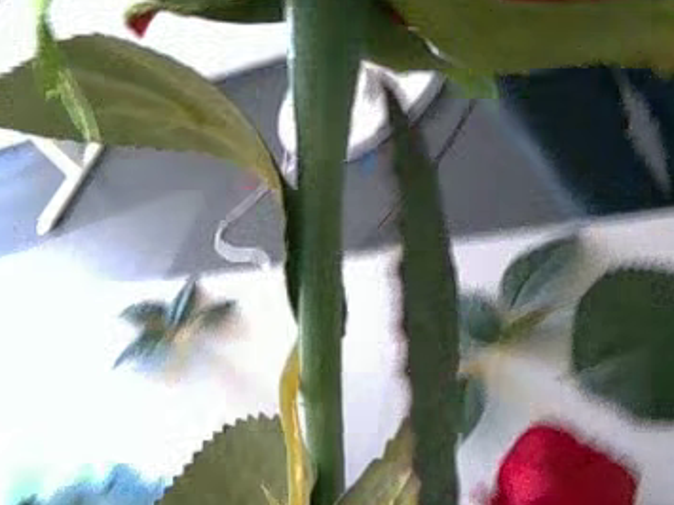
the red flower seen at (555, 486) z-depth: 326 millimeters
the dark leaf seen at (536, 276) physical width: 32 millimeters
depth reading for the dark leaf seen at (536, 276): 483 millimeters
